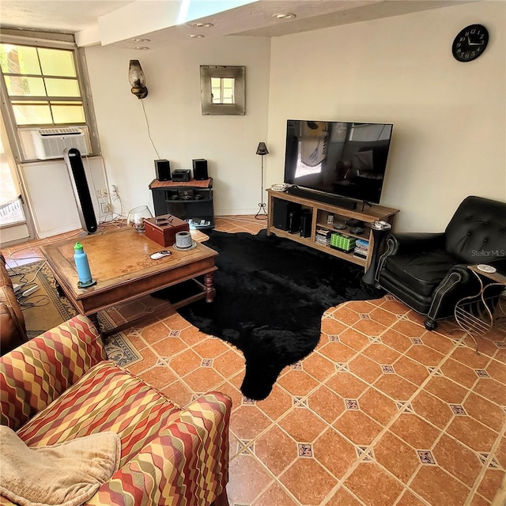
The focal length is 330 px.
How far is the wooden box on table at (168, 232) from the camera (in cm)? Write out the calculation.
Opposite edges: (144, 230), (189, 230)
Actual size ~ 37.8 cm
Size in the image = 189 - 144 = 45 px
Distance = focal length * actual size / size in the image = 330 * 37.8 / 45 = 277.2 cm
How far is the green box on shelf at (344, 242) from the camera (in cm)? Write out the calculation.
Opposite edges: (330, 239), (355, 246)
Actual size ~ 28.8 cm
Size in the image = sqrt((355 - 330)**2 + (246 - 239)**2) = 26 px
Distance = focal length * actual size / size in the image = 330 * 28.8 / 26 = 365.5 cm
